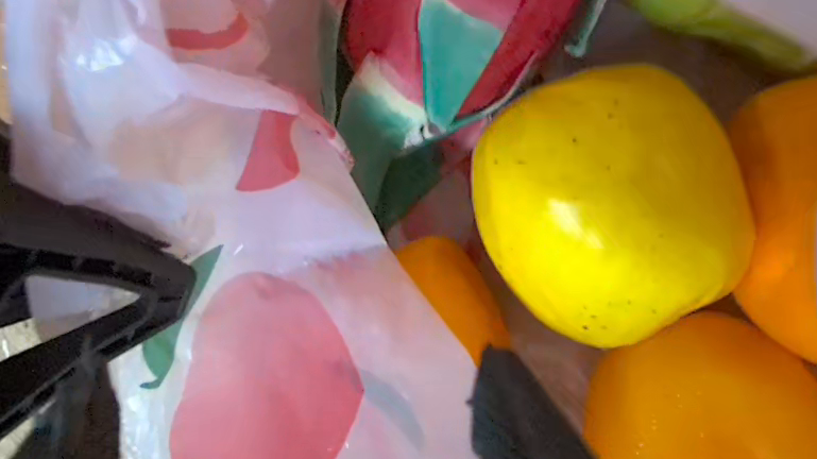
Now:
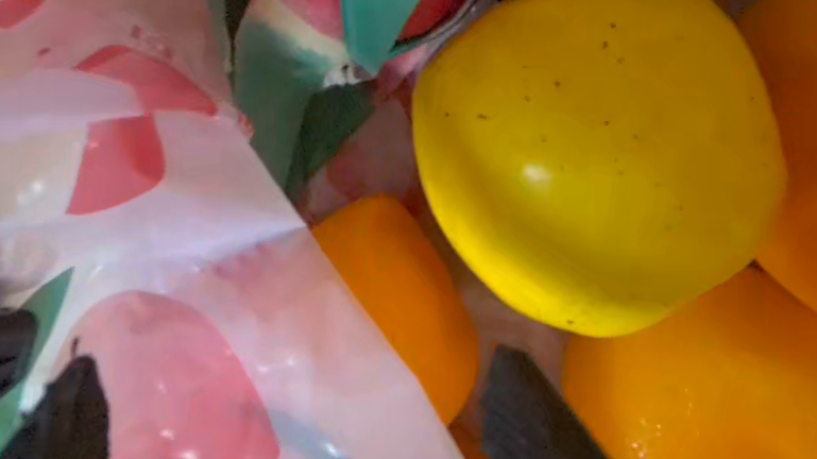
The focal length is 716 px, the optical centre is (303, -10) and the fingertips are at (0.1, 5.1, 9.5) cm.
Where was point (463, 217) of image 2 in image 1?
[504, 240]
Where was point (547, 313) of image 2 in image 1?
[568, 320]
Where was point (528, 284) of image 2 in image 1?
[554, 290]
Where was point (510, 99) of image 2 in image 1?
[540, 150]
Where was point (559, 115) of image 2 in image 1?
[574, 162]
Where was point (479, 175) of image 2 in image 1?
[516, 206]
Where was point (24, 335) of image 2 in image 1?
[188, 283]
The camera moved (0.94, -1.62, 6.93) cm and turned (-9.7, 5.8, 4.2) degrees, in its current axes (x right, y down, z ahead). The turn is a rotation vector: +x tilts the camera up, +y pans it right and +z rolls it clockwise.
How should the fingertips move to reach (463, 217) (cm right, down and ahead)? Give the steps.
Match in image 1: (504, 240)
Lens distortion: small
Corrected for the turn = (504, 240) rotated by (9.7, -5.8, -4.2) degrees = (433, 95)
Parallax in y = 95 - 217 = -122 px
Pixels from centre = 95 - (-10) = 105 px
Depth = (focal length · move down - pixels from centre · move ahead) / parallax = (716 · (-1.62) - 105 · 6.93) / (-122) = (-1159.92 - 727.65) / (-122) = -1887.57 / (-122) = 15.5 cm
Right of the camera ≈ 3.5 cm
Down from the camera ≈ 4.6 cm
From the fingertips = (right, down, depth) - fingertips = (3.5, 4.6, 15.5) - (0.1, 5.1, 9.5) = (3.4, -0.5, 6.0) cm
Between the fingers? no
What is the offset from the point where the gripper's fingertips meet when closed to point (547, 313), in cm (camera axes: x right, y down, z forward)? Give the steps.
Match in image 1: (568, 320)
Lens distortion: small
Corrected for the turn = (568, 320) rotated by (9.7, -5.8, -4.2) degrees = (493, 159)
Parallax in y = 159 - 313 = -154 px
Pixels from centre = 159 - (-10) = 169 px
Depth = (focal length · move down - pixels from centre · move ahead) / parallax = (716 · (-1.62) - 169 · 6.93) / (-154) = (-1159.92 - 1171.17) / (-154) = -2331.09 / (-154) = 15.1 cm
Right of the camera ≈ 5.2 cm
Down from the camera ≈ 6.4 cm
From the fingertips = (right, down, depth) - fingertips = (5.2, 6.4, 15.1) - (0.1, 5.1, 9.5) = (5.1, 1.3, 5.6) cm
Between the fingers? no
